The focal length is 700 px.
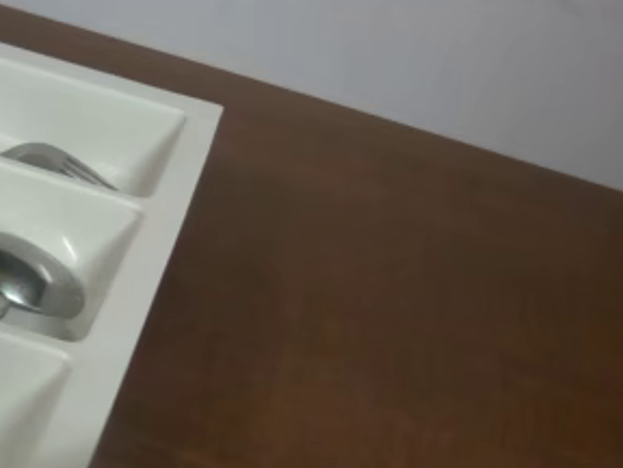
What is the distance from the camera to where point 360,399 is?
0.337 metres

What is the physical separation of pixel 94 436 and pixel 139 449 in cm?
6.4

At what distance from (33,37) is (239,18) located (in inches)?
6.56

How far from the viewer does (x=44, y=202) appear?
1.054ft

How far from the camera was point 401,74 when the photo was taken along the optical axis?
600 mm

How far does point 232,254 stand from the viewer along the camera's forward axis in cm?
39.6

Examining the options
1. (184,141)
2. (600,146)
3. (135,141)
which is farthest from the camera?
(600,146)

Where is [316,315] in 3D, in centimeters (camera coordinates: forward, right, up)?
(37.8, 0.1, -4.3)

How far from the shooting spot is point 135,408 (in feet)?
0.939

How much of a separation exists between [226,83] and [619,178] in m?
0.337

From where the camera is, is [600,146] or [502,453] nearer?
[502,453]

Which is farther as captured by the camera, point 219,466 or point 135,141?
point 135,141

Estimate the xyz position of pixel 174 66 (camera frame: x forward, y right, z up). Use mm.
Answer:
(577, -114, 139)

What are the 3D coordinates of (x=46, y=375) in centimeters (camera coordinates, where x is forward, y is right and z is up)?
(23.6, -9.4, -5.0)

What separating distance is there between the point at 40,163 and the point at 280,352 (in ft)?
0.572

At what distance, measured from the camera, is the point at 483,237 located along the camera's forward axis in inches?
19.92

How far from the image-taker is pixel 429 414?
34.5 centimetres

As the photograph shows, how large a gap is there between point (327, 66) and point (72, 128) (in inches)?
10.08

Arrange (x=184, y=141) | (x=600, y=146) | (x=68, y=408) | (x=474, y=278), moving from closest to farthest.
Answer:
(x=68, y=408) → (x=184, y=141) → (x=474, y=278) → (x=600, y=146)

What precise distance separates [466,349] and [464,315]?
3.1 centimetres

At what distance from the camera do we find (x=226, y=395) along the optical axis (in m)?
0.310

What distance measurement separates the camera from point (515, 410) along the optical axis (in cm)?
36.8

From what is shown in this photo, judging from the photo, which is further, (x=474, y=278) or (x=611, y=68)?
(x=611, y=68)
